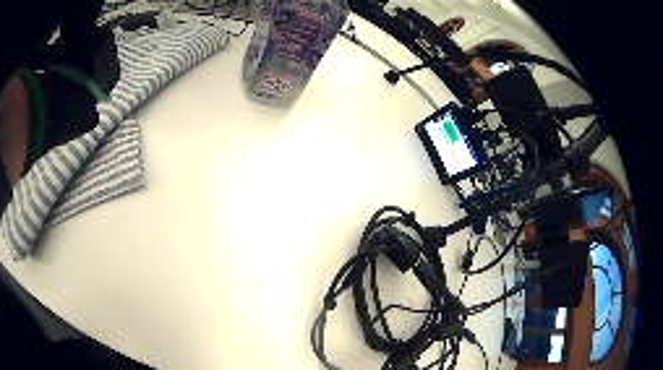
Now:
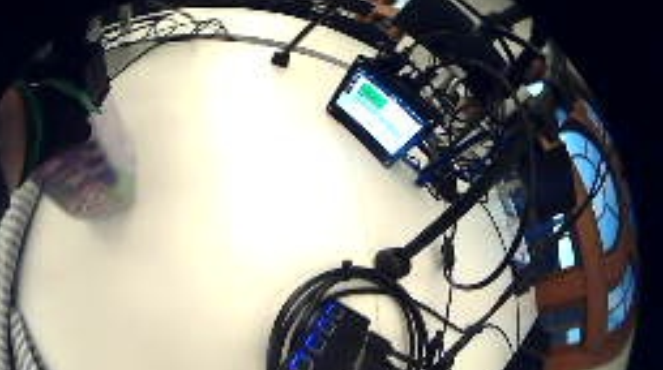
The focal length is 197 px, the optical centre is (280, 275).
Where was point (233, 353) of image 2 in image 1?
[329, 229]
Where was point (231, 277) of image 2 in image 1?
[341, 184]
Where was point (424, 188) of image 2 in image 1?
[462, 210]
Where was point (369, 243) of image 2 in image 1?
[421, 217]
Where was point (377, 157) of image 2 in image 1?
[438, 173]
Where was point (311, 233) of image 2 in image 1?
[392, 190]
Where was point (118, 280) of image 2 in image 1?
[259, 144]
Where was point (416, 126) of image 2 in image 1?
[473, 162]
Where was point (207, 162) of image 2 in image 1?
[340, 116]
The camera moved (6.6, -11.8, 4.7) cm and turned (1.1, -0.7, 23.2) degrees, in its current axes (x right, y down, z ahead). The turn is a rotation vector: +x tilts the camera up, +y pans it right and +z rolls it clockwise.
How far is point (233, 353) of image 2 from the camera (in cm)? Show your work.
Match in image 1: (329, 229)
Lens distortion: small
Corrected for the turn = (329, 229) rotated by (-1.1, 0.7, -23.2) degrees = (310, 217)
Parallax in y = 217 - 353 = -136 px
Pixels from centre = 217 - 275 = -58 px
Depth = (focal length * move down - pixels from centre * move ahead) / parallax = (197 * (-11.8) - (-58) * 4.7) / (-136) = (-2324.6 - (-272.6)) / (-136) = -2052 / (-136) = 15.1 cm
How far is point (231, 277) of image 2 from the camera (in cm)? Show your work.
Match in image 1: (341, 184)
Lens distortion: too large to triangulate
Depth by eye ~ 15.5 cm
